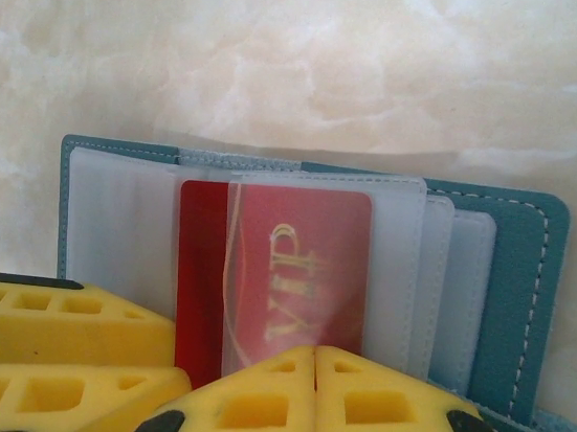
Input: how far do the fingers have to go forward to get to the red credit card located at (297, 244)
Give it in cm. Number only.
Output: 1.4
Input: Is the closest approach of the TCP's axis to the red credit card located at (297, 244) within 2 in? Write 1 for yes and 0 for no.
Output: 1
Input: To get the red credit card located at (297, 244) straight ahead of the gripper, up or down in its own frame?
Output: up
